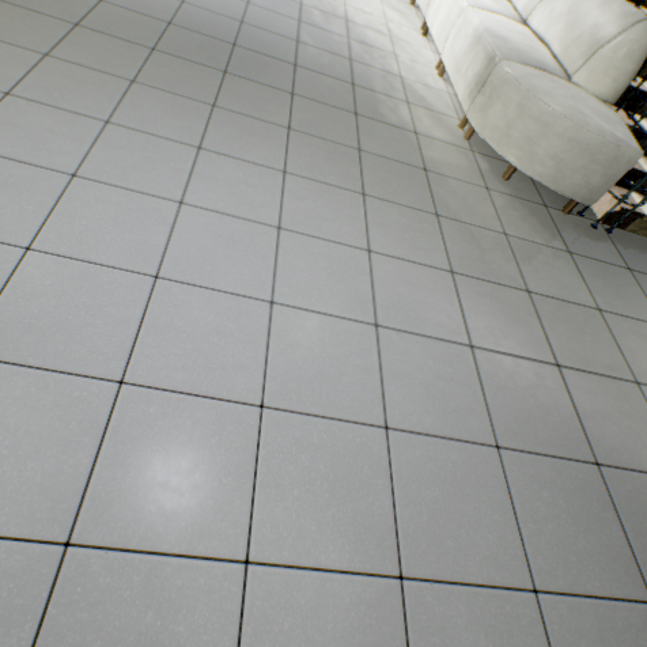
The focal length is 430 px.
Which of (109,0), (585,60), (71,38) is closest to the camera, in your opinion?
(71,38)

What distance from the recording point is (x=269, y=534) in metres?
1.37

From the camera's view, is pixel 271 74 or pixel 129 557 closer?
pixel 129 557

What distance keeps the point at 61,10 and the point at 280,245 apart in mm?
2431

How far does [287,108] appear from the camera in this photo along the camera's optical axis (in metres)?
2.97

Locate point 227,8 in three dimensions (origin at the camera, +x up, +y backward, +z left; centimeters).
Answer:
(277, -366, 85)

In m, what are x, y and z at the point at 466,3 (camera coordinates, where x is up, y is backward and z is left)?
(2.96, -3.98, -1.31)

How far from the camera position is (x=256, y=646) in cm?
120

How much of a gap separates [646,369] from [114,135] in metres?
3.17

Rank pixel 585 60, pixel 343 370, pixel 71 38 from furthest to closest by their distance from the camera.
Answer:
pixel 585 60 > pixel 71 38 > pixel 343 370

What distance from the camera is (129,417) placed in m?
1.42

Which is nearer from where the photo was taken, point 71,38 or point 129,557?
point 129,557

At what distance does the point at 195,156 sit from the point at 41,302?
1198 millimetres

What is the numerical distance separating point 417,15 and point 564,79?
2.94 m

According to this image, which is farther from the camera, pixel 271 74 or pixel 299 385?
pixel 271 74

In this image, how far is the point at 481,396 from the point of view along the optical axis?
6.60ft

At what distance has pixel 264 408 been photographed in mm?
1607

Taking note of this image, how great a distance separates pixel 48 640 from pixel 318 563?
0.73 metres

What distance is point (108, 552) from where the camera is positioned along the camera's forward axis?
1.20 m

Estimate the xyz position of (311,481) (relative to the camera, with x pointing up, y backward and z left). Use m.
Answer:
(-0.54, -1.51, 0.05)

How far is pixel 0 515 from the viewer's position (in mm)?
1151

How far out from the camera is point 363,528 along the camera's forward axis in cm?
149

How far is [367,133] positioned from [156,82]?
4.81ft
